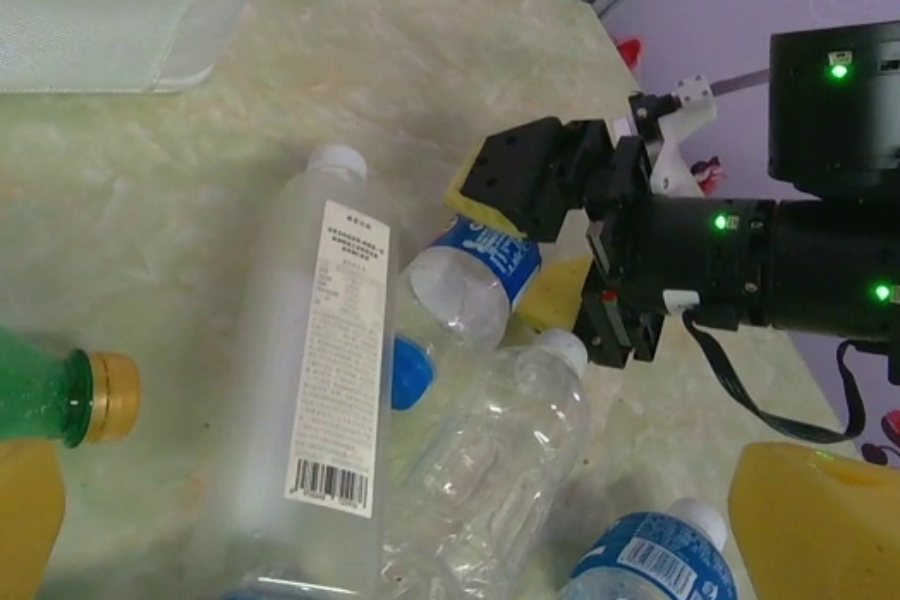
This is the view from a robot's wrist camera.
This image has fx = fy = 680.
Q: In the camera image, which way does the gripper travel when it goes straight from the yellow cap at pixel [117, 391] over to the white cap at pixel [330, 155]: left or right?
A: Right.
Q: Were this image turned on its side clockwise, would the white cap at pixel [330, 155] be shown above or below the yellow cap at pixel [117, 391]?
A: Below.
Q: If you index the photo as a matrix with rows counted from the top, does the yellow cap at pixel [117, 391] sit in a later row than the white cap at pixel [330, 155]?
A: Yes.
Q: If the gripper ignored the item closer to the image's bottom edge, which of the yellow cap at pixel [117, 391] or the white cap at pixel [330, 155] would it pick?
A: The white cap.
